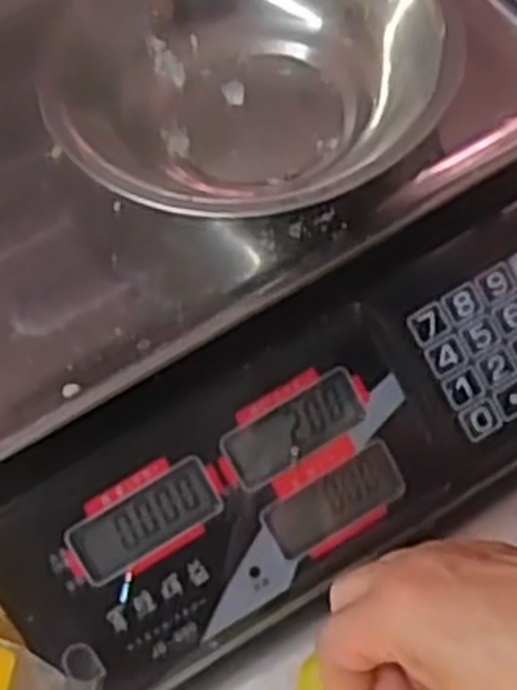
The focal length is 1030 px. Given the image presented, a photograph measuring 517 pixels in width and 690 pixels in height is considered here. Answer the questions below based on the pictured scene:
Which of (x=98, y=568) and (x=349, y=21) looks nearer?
(x=98, y=568)

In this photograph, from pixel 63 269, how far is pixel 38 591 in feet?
0.423

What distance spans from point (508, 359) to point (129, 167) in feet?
0.581

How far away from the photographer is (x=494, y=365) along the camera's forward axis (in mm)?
438

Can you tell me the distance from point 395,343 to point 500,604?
0.135 metres

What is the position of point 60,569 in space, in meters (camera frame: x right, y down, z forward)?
(-0.077, 0.087, 0.395)

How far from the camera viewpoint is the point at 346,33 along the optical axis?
454 millimetres

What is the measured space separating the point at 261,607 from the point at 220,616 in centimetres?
1.7

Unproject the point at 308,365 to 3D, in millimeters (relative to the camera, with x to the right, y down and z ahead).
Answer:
(20, 8, 415)

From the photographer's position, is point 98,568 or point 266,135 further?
point 266,135

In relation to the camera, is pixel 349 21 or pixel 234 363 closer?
pixel 234 363

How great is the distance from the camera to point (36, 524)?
1.281ft

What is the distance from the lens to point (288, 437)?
414 millimetres

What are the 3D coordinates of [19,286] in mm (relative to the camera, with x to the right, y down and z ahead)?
(-97, -24, 415)

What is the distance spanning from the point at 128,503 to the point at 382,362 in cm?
11.8

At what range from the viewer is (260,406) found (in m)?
0.411

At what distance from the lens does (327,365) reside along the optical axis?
417 millimetres

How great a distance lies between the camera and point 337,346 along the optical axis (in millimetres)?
418

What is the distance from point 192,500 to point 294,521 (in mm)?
43

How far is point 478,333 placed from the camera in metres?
0.437

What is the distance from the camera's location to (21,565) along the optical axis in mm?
391
